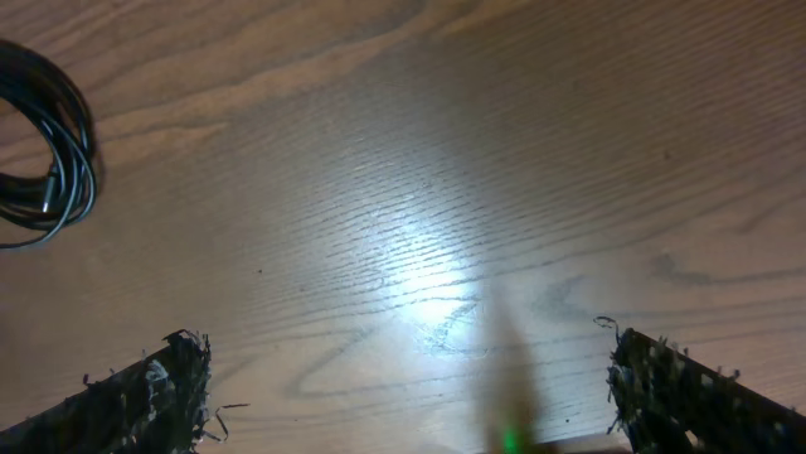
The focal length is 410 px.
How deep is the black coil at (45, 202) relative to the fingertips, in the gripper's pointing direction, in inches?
7.5 inches
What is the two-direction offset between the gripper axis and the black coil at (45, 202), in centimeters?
25.0 centimeters to the left, then 3.2 centimeters down
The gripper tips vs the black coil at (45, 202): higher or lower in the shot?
lower
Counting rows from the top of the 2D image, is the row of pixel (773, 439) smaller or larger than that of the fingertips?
larger
